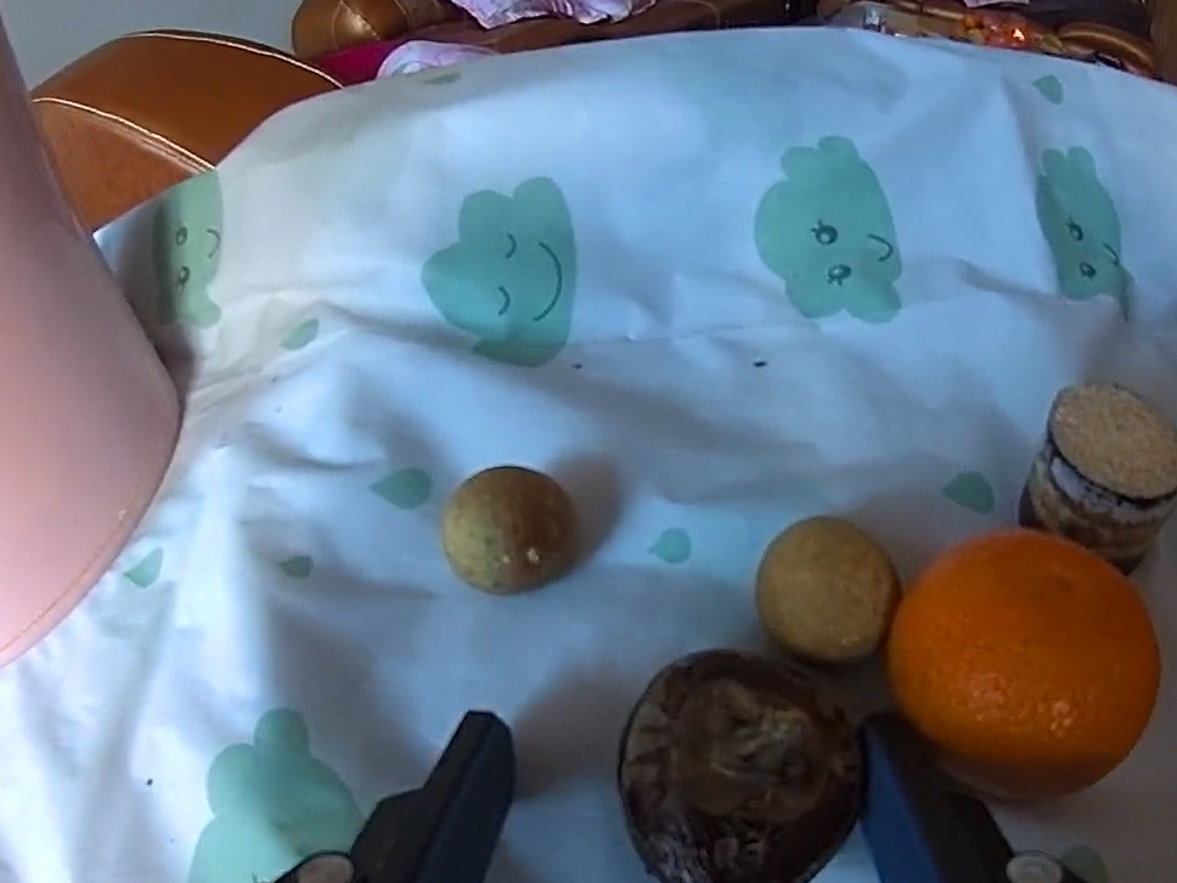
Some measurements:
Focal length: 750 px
> Asked which side of the dark brown wrinkled fruit near (738, 765) the small yellowish round fruit near (508, 518) is on, which answer would be a lie, right or left?
Right
> Of the two ends of the x-interval covering the dark brown wrinkled fruit near (738, 765) and the large orange near (1021, 645), which, right or left, is set by the dark brown wrinkled fruit near (738, 765)?
Left
> Once the image is turned upside down by a half-turn rotation, is the small yellowish round fruit near (508, 518) on the left or right of the large orange near (1021, 645)?
Right
